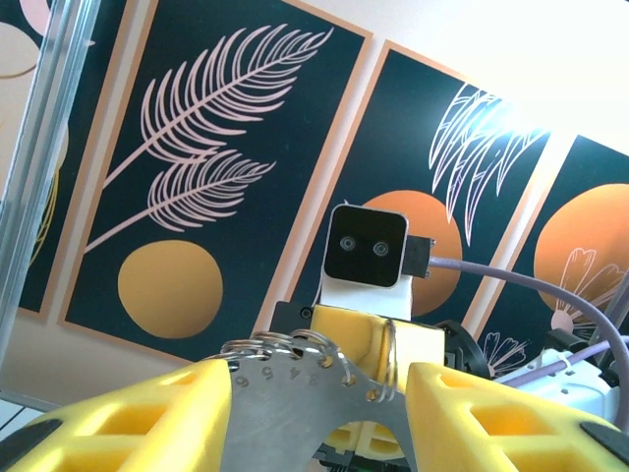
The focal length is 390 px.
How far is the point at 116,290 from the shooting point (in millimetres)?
657

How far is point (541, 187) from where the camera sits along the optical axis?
2.171 feet

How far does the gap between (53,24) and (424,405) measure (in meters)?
0.69

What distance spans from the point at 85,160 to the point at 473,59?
2.087ft

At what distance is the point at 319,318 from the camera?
0.14 metres

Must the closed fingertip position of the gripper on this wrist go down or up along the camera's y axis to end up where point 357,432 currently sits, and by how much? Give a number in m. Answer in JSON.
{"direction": "down", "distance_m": 0.035}

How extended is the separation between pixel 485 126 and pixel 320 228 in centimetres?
31.8

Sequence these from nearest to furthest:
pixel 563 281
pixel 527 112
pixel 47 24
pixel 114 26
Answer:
pixel 47 24, pixel 114 26, pixel 527 112, pixel 563 281

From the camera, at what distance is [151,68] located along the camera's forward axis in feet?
1.94

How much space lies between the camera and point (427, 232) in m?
0.67

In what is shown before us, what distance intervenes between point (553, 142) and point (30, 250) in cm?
88.4

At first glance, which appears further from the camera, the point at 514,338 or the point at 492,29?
the point at 514,338

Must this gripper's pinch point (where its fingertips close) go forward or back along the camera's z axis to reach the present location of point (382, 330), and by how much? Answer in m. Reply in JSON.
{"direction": "forward", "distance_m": 0.027}

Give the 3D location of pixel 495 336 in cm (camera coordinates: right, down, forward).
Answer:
(33.8, 18.2, 71.3)

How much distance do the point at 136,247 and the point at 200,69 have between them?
305 mm

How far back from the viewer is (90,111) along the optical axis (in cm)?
59.8

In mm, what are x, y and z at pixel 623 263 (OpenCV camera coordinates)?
(564, 45, 698)

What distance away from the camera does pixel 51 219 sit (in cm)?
62.7

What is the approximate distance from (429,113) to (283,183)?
263 millimetres

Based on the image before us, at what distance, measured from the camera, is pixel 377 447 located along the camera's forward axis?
14.2 cm

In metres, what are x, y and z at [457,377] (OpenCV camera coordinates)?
(0.030, 0.029, 0.081)

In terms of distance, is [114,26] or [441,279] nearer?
[114,26]

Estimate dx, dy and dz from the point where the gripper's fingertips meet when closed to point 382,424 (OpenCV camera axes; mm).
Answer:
(21, 24, 28)

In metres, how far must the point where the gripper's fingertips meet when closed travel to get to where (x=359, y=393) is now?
0.03

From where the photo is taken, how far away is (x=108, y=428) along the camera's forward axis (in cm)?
6.8

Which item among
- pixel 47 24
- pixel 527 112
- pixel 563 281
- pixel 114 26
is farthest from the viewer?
pixel 563 281
